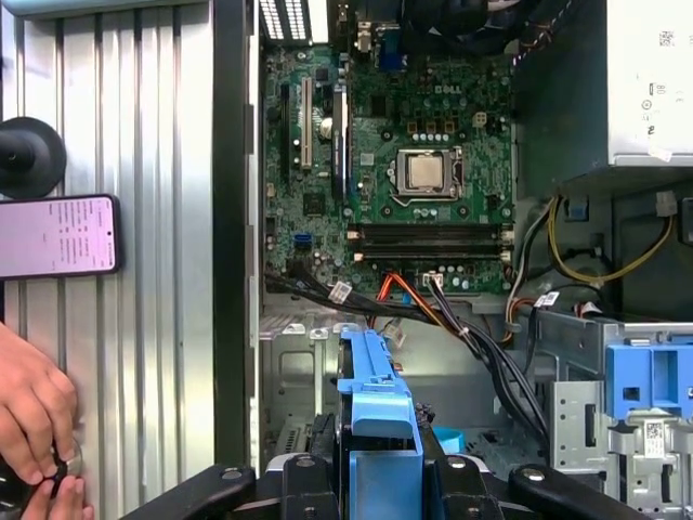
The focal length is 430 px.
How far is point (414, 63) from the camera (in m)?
0.422
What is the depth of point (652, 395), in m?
0.269
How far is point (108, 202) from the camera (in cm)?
42.0
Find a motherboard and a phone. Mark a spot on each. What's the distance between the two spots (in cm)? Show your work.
Motherboard: pixel (388, 170), depth ≈ 41.8 cm
Phone: pixel (61, 235), depth ≈ 42.0 cm
Offset in the image plane ≈ 32.9 cm
Depth offset = 42.0 - 41.8 = 0.2 cm
Distance = √(offset in the image plane² + depth offset²) = √(32.9² + 0.2²) = 32.9 cm
